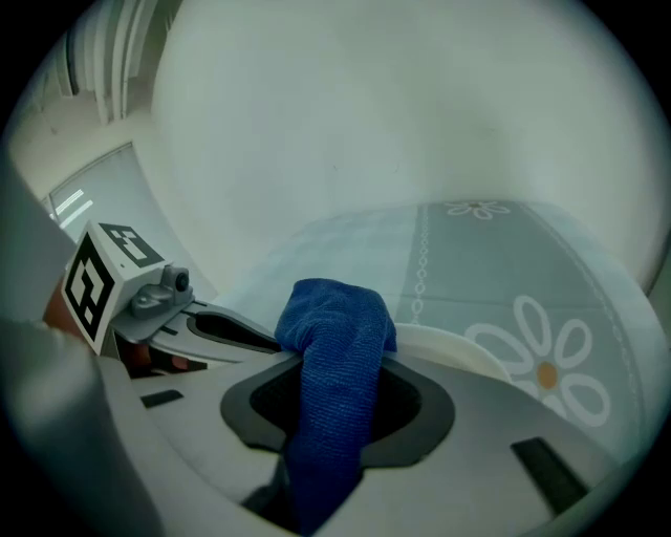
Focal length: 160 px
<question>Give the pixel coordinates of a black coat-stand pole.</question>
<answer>I can't spot any black coat-stand pole.</answer>
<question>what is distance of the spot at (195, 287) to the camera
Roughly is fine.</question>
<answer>Roughly 141 cm from the viewpoint.</answer>
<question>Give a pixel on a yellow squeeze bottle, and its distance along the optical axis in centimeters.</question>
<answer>I don't see any yellow squeeze bottle in this image.</answer>
